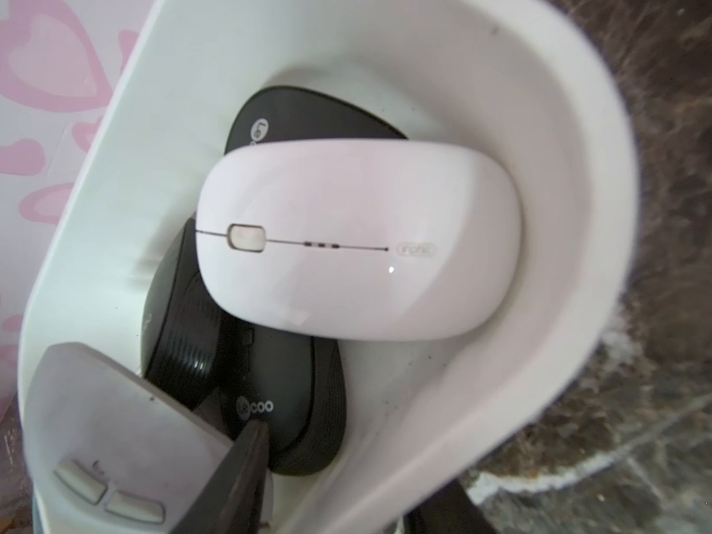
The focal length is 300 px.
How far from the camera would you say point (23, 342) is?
0.15 meters

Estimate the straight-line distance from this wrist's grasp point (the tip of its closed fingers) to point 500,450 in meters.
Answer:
0.07

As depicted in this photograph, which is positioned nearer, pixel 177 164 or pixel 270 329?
pixel 270 329

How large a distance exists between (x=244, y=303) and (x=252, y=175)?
3.9 cm

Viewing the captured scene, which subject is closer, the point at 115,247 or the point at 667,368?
the point at 667,368

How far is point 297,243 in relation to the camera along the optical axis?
88 millimetres

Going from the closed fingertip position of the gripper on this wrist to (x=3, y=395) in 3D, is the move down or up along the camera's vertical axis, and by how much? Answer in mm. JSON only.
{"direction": "down", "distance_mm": 106}

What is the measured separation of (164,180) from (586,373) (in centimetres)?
19.2

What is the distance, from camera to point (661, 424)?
0.321 feet

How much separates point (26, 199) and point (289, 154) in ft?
0.98

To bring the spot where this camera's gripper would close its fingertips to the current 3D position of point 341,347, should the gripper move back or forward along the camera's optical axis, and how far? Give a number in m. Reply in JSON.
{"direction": "forward", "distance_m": 0.048}

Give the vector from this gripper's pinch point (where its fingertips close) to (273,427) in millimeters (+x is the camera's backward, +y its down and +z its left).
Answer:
(-20, 8, 24)

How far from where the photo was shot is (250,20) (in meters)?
0.12

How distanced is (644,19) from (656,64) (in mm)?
15

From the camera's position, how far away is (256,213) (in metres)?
0.09

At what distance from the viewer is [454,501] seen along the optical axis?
0.07 meters

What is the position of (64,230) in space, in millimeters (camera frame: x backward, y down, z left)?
(-131, -16, 140)

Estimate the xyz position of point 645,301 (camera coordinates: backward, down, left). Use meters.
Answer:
(-0.101, 0.010, -0.088)

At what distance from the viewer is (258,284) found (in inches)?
3.72

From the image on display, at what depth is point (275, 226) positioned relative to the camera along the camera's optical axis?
0.294 ft

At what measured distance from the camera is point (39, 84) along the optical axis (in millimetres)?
191

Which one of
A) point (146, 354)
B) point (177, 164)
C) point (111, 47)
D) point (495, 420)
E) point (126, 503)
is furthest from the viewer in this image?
point (111, 47)

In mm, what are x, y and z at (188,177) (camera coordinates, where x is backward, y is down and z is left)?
(-152, -45, 90)

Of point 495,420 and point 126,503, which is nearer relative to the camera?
point 495,420

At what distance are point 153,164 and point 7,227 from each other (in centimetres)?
23.3

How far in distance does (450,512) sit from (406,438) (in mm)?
23

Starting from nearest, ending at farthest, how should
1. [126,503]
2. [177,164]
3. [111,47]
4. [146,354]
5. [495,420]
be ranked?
[495,420], [126,503], [146,354], [177,164], [111,47]
